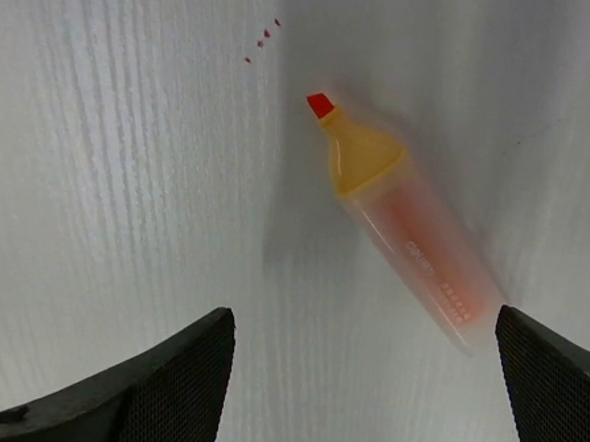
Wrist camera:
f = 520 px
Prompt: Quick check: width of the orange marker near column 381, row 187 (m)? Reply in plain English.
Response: To grasp the orange marker near column 381, row 187, the gripper must open about 0.024 metres.

